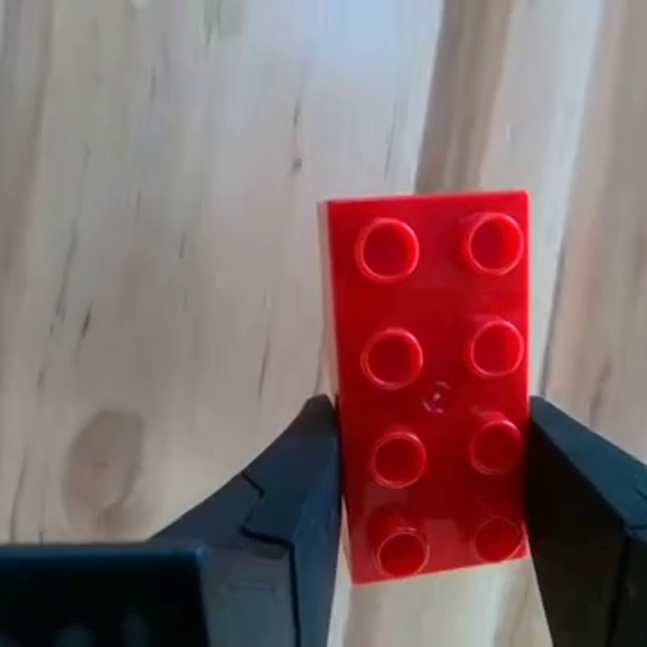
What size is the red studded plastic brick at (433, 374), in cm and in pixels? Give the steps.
Real span: about 6.0 cm
Edges: (424, 195), (444, 569)
Apparent span = sqrt((444 - 424)^2 + (569 - 195)^2) = 375 px
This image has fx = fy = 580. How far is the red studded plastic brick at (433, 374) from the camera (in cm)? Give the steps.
Distance from the camera = focal length * real span / apparent span = 580 * 6.0 / 375 = 9.3 cm
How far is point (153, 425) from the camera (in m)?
0.142
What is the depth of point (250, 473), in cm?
7.5
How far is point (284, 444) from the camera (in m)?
0.085
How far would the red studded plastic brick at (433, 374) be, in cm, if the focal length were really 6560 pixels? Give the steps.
Distance from the camera = focal length * real span / apparent span = 6560 * 6.0 / 375 = 105.0 cm
